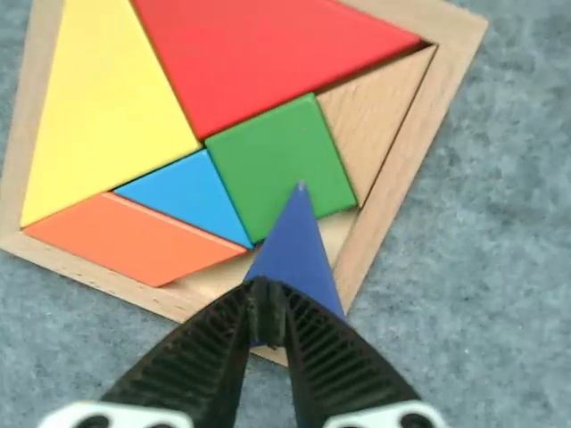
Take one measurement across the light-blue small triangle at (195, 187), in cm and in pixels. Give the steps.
True size ≈ 2.2 cm
Edge pixels: (182, 220), (209, 154)
Apparent size = √((209 − 182)² + (220 − 154)²) = 71 px
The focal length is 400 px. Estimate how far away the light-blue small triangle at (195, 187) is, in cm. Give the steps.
Depth = focal length × true size / apparent size = 400 × 2.2 / 71 = 12.4 cm
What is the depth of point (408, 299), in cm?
13.4
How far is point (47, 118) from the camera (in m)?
0.120
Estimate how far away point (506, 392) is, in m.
0.139
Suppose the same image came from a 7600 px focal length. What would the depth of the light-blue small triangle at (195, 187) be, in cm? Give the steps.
Depth = focal length × true size / apparent size = 7600 × 2.2 / 71 = 235.5 cm
